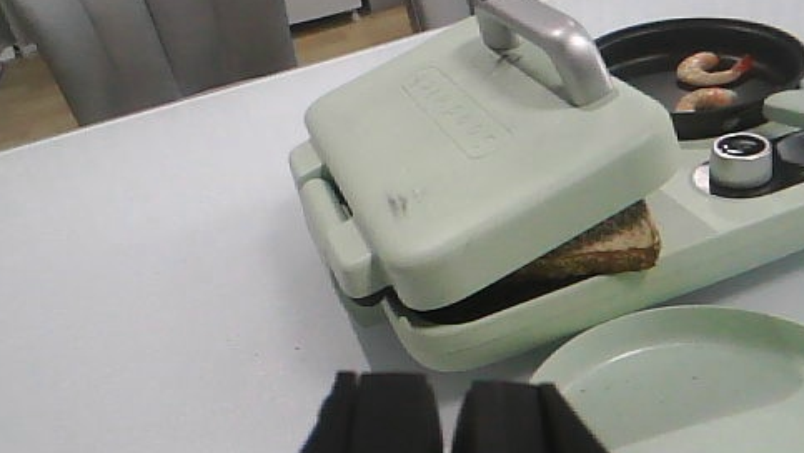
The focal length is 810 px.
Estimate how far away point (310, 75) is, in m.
0.887
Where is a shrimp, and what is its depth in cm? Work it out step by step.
Location: (694, 70)
Endpoints: (676, 69), (749, 69)
Apparent span = 749 - 676 = 73 px
Real span ≈ 5.1 cm
Distance from the camera = focal length * real span / apparent span = 810 * 5.1 / 73 = 56.6 cm
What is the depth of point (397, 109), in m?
0.519
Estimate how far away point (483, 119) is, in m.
0.465
